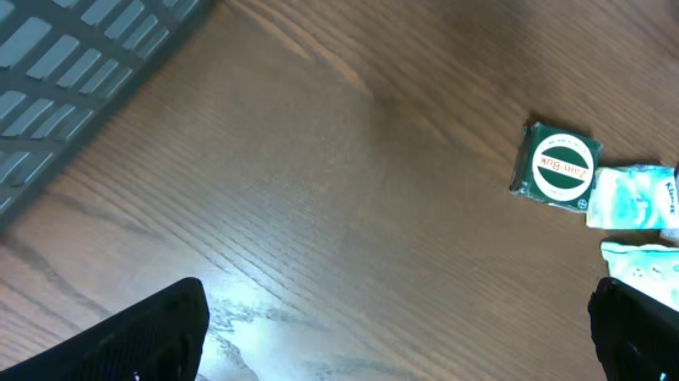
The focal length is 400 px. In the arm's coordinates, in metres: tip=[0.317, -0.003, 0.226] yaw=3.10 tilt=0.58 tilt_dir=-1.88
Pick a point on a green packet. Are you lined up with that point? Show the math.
Green packet: pixel (557, 161)
Spot straight below the gripper: (343, 230)
Error right in the image ~ 0.173 m
Error up in the image ~ 0.059 m
Image right, in the arm's axes = (cos(yaw), sin(yaw)) = (cos(3.10), sin(3.10)) = (-0.999, 0.042)
Image up, in the arm's axes = (-sin(yaw), cos(yaw)) = (-0.042, -0.999)
Move = error right * image right + error up * image up = 0.173 * (-0.999, 0.042) + 0.059 * (-0.042, -0.999) = (-0.175, -0.052) m
New position = tip + move = (0.317, -0.003) + (-0.175, -0.052) = (0.142, -0.055) m
Distance to move = sqrt((-0.175)**2 + (-0.052)**2) = 0.183 m
Lined up (within 0.02 m)? 0.183 >= 0.02, so no
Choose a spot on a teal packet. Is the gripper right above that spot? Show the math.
Teal packet: pixel (633, 202)
Spot straight below the gripper: (343, 230)
Error right in the image ~ 0.238 m
Error up in the image ~ 0.025 m
Image right, in the arm's axes = (cos(yaw), sin(yaw)) = (cos(3.10), sin(3.10)) = (-0.999, 0.042)
Image up, in the arm's axes = (-sin(yaw), cos(yaw)) = (-0.042, -0.999)
Move = error right * image right + error up * image up = 0.238 * (-0.999, 0.042) + 0.025 * (-0.042, -0.999) = (-0.239, -0.015) m
New position = tip + move = (0.317, -0.003) + (-0.239, -0.015) = (0.078, -0.018) m
Distance to move = sqrt((-0.239)**2 + (-0.015)**2) = 0.239 m
Lined up (within 0.02 m)? 0.239 >= 0.02, so no
